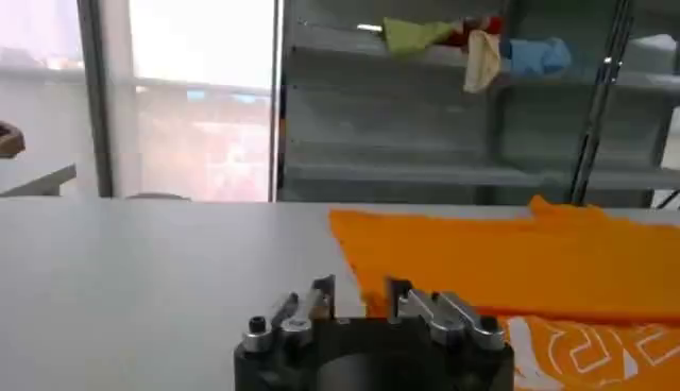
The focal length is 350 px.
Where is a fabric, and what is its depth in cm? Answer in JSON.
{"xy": [482, 69], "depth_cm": 104.7}
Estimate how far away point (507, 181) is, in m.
1.18
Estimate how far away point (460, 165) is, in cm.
124.5
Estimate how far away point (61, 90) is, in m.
1.36
